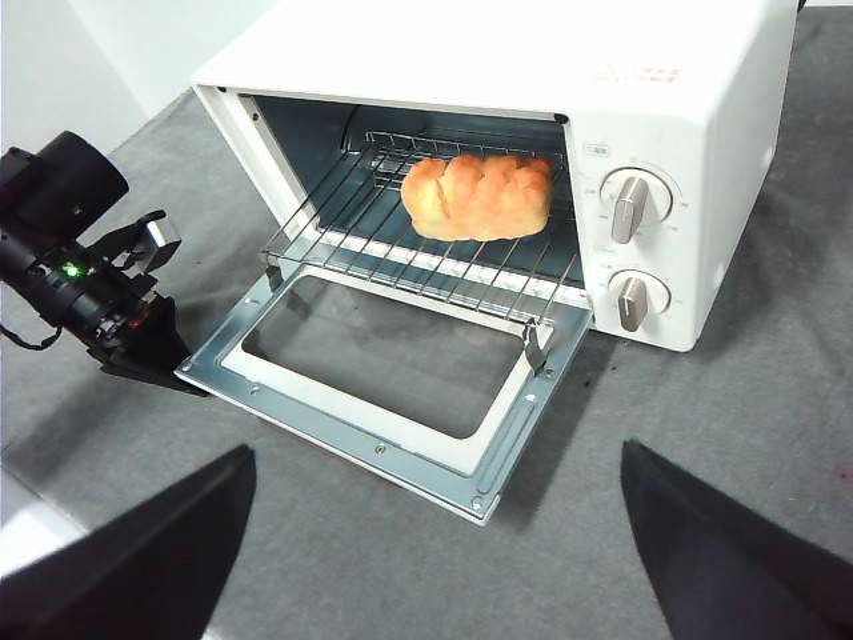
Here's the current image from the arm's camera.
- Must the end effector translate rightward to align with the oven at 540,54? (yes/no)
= yes
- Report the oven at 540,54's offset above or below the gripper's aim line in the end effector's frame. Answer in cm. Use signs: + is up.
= 8.7
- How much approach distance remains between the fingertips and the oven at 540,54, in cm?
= 24.6
